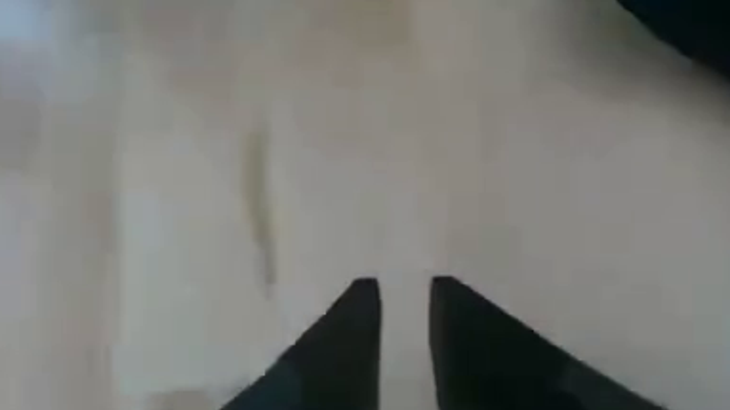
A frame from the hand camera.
camera to point column 212, row 254 distance pls
Answer in a sentence.
Answer: That's 0.155 m.
camera to point column 485, row 348 distance pls
Answer in a sentence.
Answer: That's 0.077 m.
camera to point column 692, row 403 distance pls
Answer in a sentence.
Answer: That's 0.118 m.
camera to point column 469, row 2 distance pls
Answer in a sentence.
Answer: That's 0.158 m.
camera to point column 50, row 149 distance pls
Answer in a sentence.
Answer: That's 0.179 m.
camera to point column 46, row 84 distance pls
Answer in a sentence.
Answer: That's 0.187 m.
Give me the depth of point column 521, row 233. Tell me briefly.
Answer: Looks like 0.137 m.
